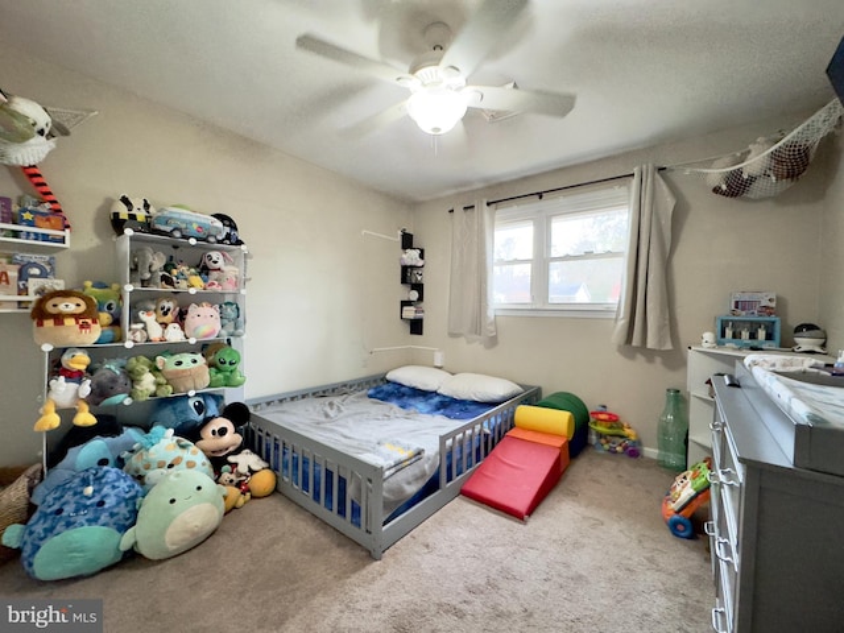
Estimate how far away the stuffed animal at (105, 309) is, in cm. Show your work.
Endpoints: (99, 281), (109, 343)
Real span: about 33.6 cm
Span in pixels = sqrt((109 - 99)^2 + (343 - 281)^2) = 63 px
Focal length: about 330 px
Depth = focal length * real span / span in pixels = 330 * 33.6 / 63 = 176.0 cm
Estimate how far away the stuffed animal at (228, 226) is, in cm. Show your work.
Endpoints: (222, 213), (232, 245)
Real span: about 22.0 cm
Span in pixels = sqrt((232 - 222)^2 + (245 - 213)^2) = 34 px
Depth = focal length * real span / span in pixels = 330 * 22.0 / 34 = 213.5 cm
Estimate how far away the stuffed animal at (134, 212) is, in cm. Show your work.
Endpoints: (109, 214), (152, 214)
Real span: about 23.7 cm
Span in pixels = 152 - 109 = 43 px
Depth = focal length * real span / span in pixels = 330 * 23.7 / 43 = 181.9 cm
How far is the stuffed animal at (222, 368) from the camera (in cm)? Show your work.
Endpoints: (225, 343), (225, 387)
Real span: about 28.2 cm
Span in pixels = 387 - 343 = 44 px
Depth = focal length * real span / span in pixels = 330 * 28.2 / 44 = 211.5 cm
